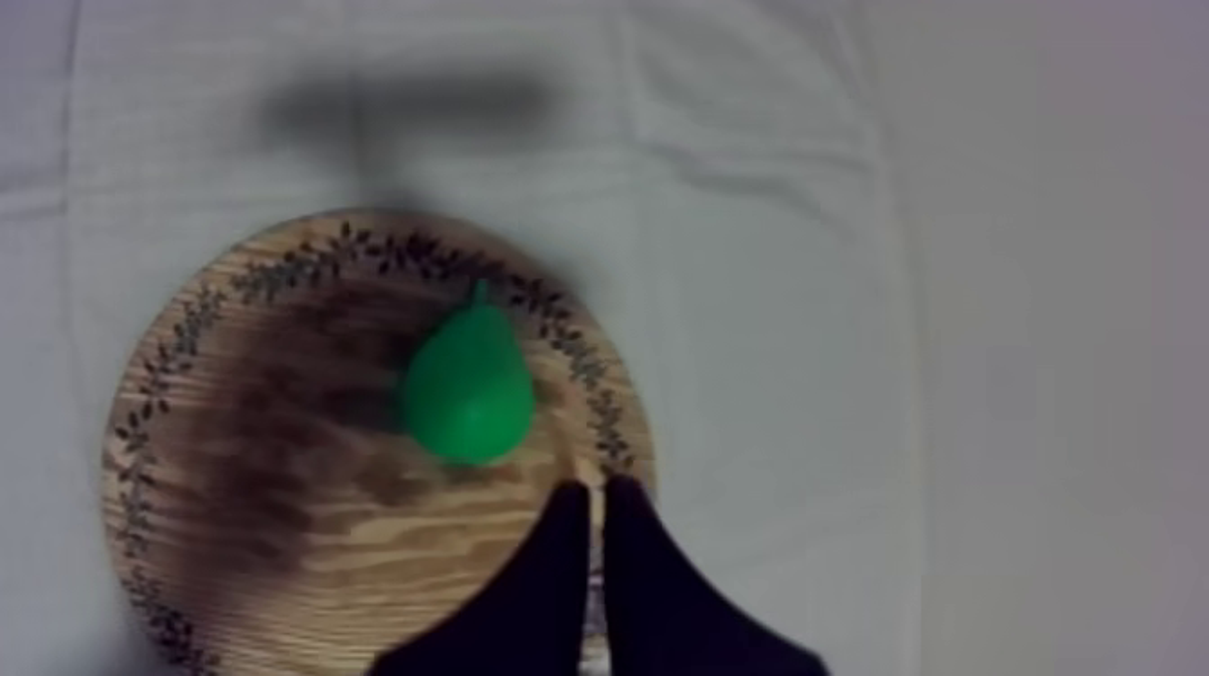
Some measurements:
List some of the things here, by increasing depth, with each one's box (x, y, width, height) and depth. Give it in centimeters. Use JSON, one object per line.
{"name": "green pear", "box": [399, 280, 137, 186], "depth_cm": 30.9}
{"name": "round wooden plate", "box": [103, 210, 550, 466], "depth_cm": 32.0}
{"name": "white cloth", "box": [0, 0, 919, 676], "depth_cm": 42.0}

